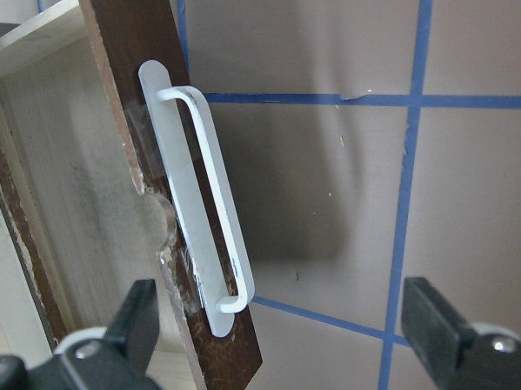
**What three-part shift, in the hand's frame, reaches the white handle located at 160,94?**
left: 7.2 cm; up: 7.6 cm; forward: 12.2 cm

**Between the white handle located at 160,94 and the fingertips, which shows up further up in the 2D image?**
the white handle located at 160,94

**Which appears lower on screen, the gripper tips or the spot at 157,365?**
the spot at 157,365

